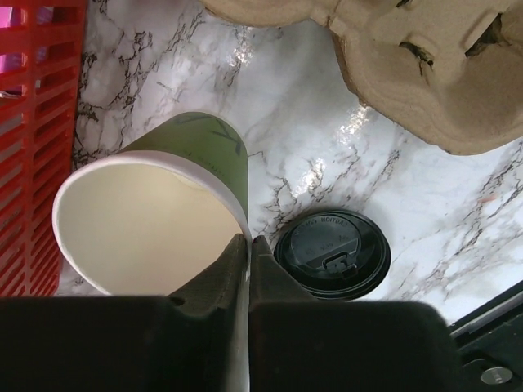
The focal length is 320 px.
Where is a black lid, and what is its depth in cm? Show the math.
Pixel: (335, 252)
Opposite edges: (302, 219), (372, 289)
Apparent size = √((372 − 302)² + (289 − 219)²) = 99 px
True size ≈ 8.5 cm
Depth = focal length × true size / apparent size = 320 × 8.5 / 99 = 27.5 cm
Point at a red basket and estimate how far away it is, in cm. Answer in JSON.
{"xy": [37, 112], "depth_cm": 17.2}
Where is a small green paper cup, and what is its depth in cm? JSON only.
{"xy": [145, 216], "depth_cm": 18.0}
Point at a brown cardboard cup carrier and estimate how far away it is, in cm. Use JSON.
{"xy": [436, 65], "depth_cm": 17.0}
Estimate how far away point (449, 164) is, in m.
0.226
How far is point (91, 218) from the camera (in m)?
0.151
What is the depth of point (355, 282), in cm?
27.5
